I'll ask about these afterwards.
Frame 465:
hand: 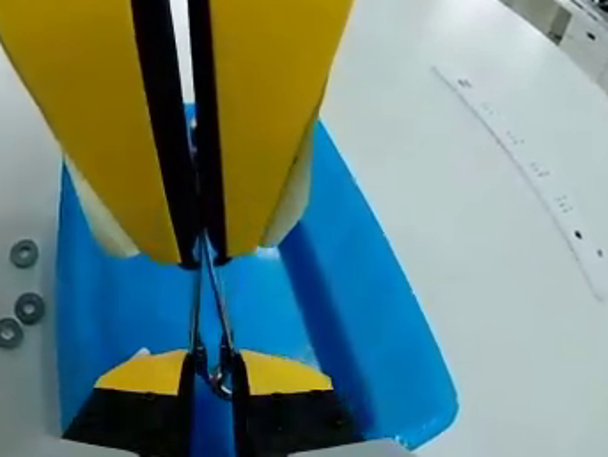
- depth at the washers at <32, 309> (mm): 139
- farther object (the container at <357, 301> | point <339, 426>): container at <357, 301>
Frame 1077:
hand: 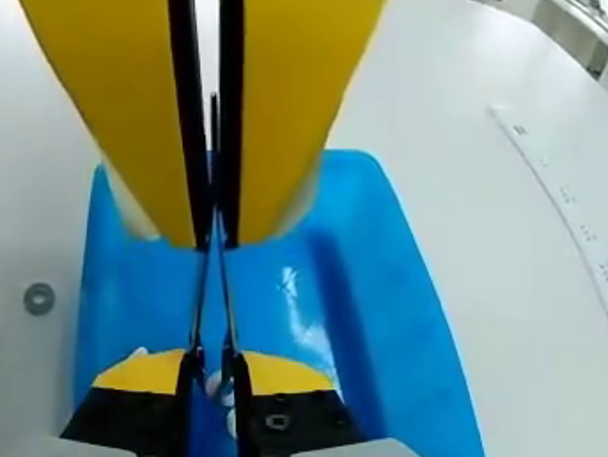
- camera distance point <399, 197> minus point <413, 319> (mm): 98
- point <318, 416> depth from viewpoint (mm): 77
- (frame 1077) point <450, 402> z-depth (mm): 113
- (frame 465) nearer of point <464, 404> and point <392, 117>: point <464, 404>
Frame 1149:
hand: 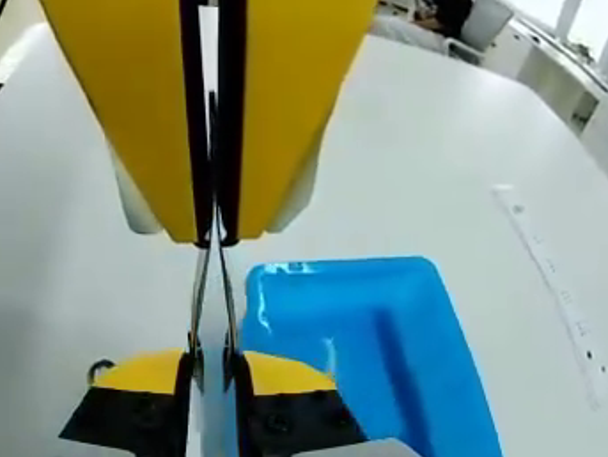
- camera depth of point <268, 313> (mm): 216
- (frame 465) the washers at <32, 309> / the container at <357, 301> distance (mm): 148
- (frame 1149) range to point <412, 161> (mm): 403
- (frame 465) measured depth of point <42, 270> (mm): 151
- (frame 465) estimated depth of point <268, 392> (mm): 86
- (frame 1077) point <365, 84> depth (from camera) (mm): 309
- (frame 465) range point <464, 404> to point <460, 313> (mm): 53
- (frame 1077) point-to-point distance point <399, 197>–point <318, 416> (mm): 177
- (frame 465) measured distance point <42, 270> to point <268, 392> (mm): 137
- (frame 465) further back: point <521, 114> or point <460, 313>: point <521, 114>
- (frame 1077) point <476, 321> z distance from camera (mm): 193
